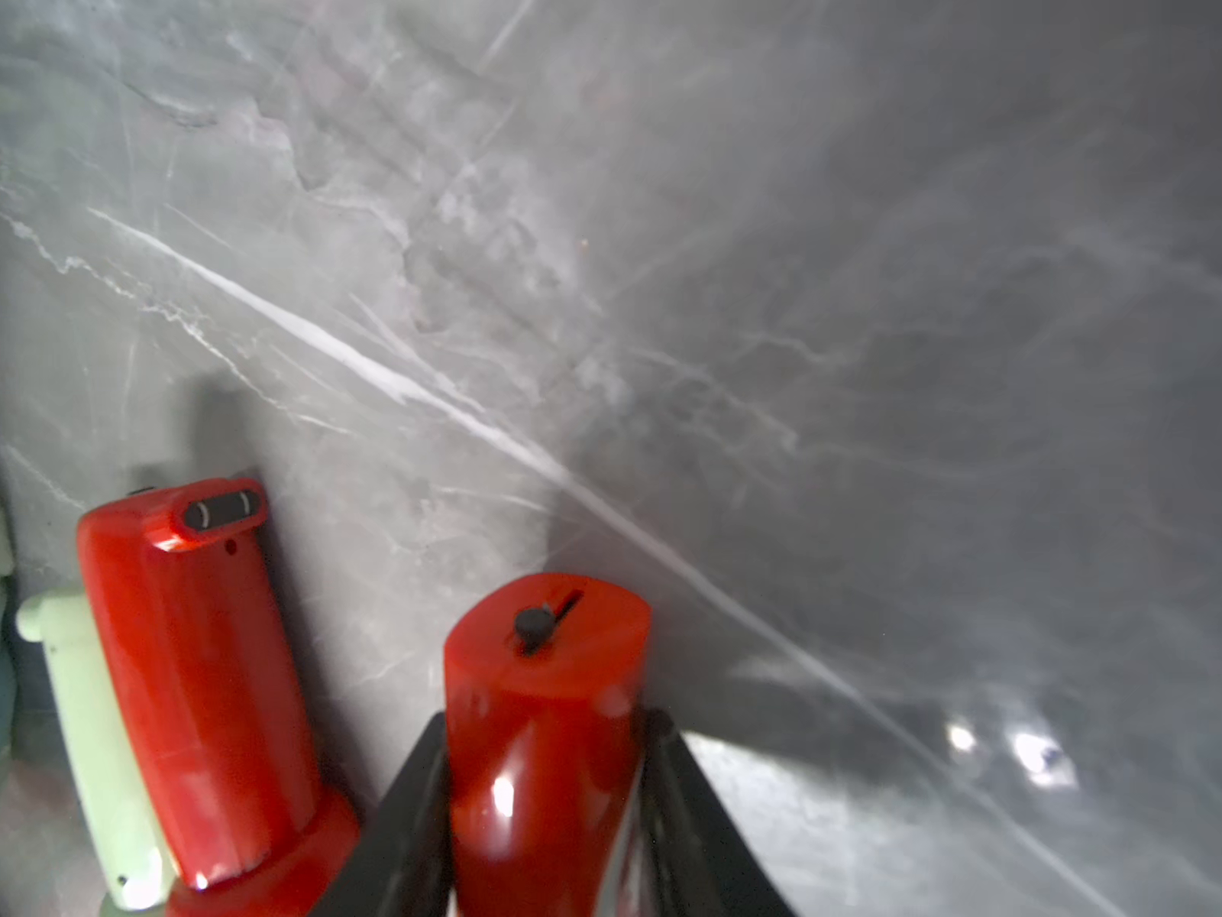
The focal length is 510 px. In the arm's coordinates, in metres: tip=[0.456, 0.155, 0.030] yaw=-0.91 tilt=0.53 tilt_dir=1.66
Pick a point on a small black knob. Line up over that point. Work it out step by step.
Small black knob: pixel (533, 623)
Spot straight below the gripper: (539, 740)
Gap right in the image ≈ 0.004 m
Gap up in the image ≈ 0.028 m
Image right, in the arm's axes = (cos(yaw), sin(yaw)) = (cos(-0.91), sin(-0.91)) = (0.614, -0.790)
Image up, in the arm's axes = (-sin(yaw), cos(yaw)) = (0.790, 0.614)
Move = gap right × image right + gap up × image up = 0.004 × (0.614, -0.790) + 0.028 × (0.790, 0.614) = (0.025, 0.014) m
Target = tip + move = (0.456, 0.155) + (0.025, 0.014) = (0.481, 0.169) m
Distance to move = √(0.025² + 0.014²) = 0.029 m
Already lined up (within 0.02 m)? 0.029 ≥ 0.02, so no
